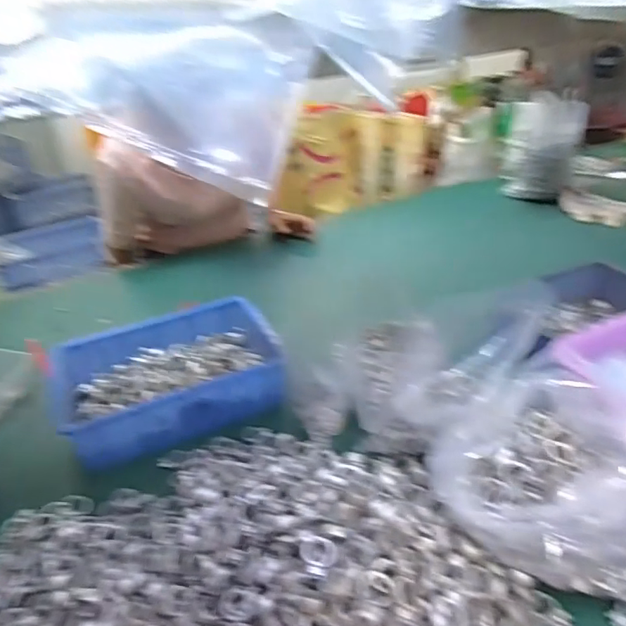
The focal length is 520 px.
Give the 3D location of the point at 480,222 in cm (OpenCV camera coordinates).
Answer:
(41.3, -22.2, 128.9)

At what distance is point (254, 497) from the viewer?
1.806 ft

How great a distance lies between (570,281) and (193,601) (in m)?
0.749

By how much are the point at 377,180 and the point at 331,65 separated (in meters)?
2.462

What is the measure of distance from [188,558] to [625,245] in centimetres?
103.9

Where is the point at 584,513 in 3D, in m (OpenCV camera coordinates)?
(0.219, 0.162, 0.416)

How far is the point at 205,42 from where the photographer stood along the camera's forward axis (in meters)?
0.329

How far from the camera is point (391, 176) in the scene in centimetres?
271.4

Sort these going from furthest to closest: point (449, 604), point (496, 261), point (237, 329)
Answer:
point (496, 261) > point (237, 329) > point (449, 604)

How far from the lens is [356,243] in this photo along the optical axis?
1.238m

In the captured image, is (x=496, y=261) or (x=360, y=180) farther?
(x=360, y=180)

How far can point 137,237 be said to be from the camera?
48.25 inches

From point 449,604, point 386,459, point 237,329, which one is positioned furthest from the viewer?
point 237,329

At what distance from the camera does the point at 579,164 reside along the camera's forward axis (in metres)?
1.508

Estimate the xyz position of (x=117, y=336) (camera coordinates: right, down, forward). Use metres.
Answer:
(-0.305, 0.037, 0.805)

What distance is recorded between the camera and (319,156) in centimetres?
264.1

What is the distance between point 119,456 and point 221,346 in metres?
0.216

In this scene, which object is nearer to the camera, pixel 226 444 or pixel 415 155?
pixel 226 444

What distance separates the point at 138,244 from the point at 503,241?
2.809 feet

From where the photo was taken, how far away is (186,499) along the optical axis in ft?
1.879

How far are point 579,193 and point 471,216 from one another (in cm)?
25.4

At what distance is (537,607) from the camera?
1.511 feet

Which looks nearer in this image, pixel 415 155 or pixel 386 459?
pixel 386 459
